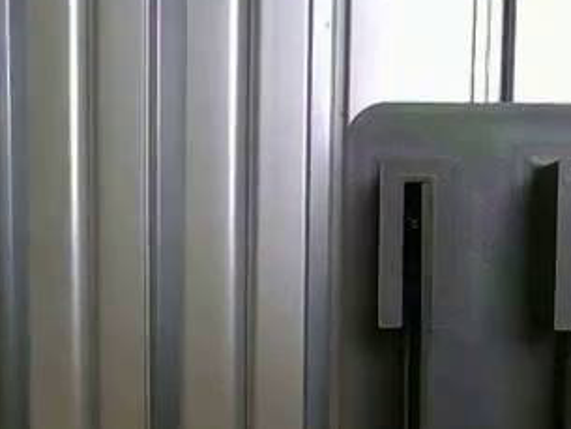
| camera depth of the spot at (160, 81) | 19.2 centimeters |
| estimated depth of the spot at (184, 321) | 18.7 centimeters |
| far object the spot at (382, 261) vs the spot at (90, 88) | the spot at (90, 88) |
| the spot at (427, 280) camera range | 15.0 centimeters |
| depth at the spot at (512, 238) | 16.7 centimeters |
